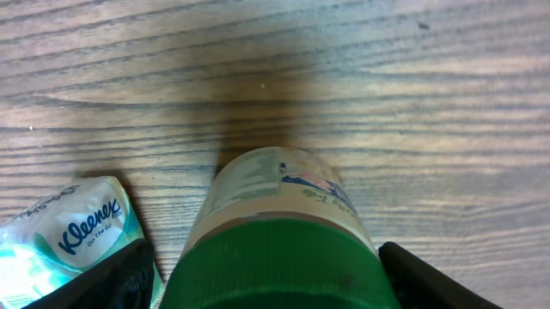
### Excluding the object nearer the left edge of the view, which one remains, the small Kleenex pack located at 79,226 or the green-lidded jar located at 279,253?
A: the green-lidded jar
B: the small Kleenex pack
A

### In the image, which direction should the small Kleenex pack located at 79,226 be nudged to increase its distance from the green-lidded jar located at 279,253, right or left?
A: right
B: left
B

